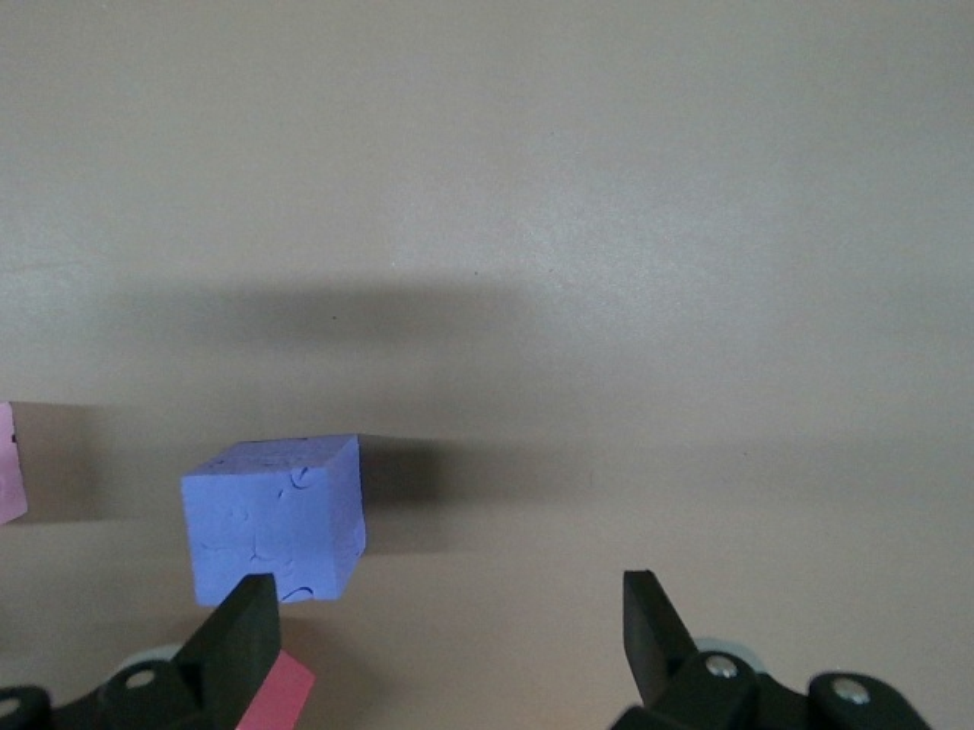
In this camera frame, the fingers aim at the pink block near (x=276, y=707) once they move down.
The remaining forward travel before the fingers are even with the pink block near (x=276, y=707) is 10.8 cm.
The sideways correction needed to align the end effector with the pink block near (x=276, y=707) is 9.2 cm to the left.
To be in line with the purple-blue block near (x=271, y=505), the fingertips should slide 8.1 cm to the left.
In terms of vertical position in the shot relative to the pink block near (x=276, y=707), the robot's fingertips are further up.
